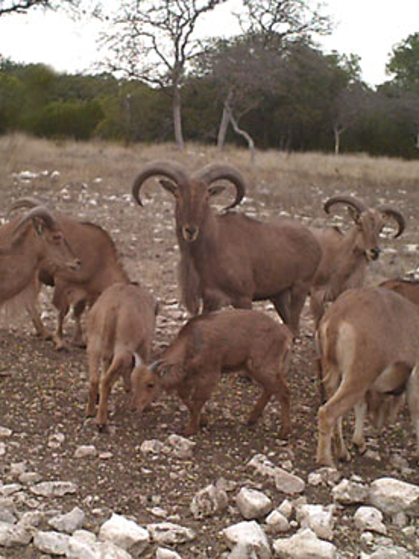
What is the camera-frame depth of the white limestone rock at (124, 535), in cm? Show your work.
Edge pixels: (103, 522), (148, 545)
Physical span parallel to the image plane ≈ 31.7 cm
Span in the image = √((148 − 103)² + (545 − 522)²) = 51 px
Focal length ≈ 760 px
Distance = focal length × physical span ÷ span in the image = 760 × 31.7 ÷ 51 = 472.4 cm
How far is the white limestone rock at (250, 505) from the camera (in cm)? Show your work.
Edge pixels: (235, 503), (272, 503)
Physical span parallel to the image plane ≈ 26.0 cm
Span in the image = 272 − 235 = 37 px
Distance = focal length × physical span ÷ span in the image = 760 × 26.0 ÷ 37 = 534.1 cm
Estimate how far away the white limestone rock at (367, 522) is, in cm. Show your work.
Edge pixels: (352, 520), (383, 520)
Physical span parallel to the image plane ≈ 21.7 cm
Span in the image = 383 − 352 = 31 px
Distance = focal length × physical span ÷ span in the image = 760 × 21.7 ÷ 31 = 532.0 cm
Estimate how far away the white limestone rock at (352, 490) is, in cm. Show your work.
Edge pixels: (331, 492), (368, 492)
Physical span parallel to the image plane ≈ 27.8 cm
Span in the image = 368 − 331 = 37 px
Distance = focal length × physical span ÷ span in the image = 760 × 27.8 ÷ 37 = 571.0 cm
